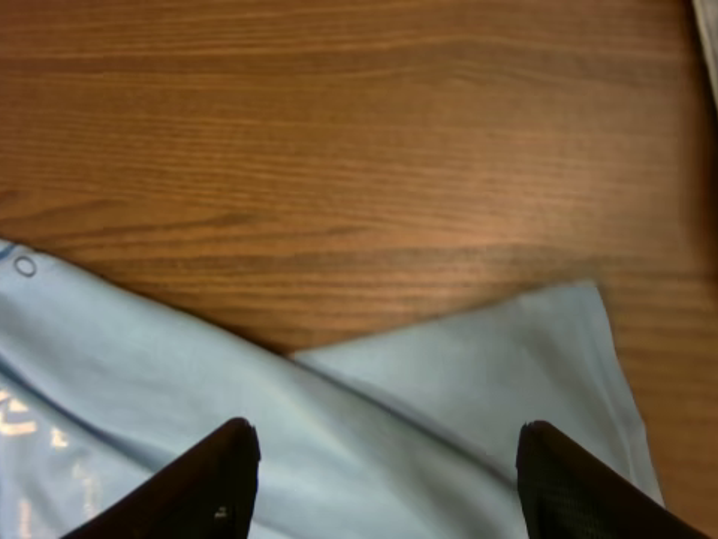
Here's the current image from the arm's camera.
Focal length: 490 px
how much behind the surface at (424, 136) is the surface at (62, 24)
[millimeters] 85 millimeters
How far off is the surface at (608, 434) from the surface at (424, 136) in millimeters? 173 millimeters
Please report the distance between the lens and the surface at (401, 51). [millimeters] 258 millimeters
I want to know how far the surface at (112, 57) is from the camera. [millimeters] 324 millimeters
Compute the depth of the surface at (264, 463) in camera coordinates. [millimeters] 284 millimeters
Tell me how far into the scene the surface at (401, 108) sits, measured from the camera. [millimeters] 258 millimeters
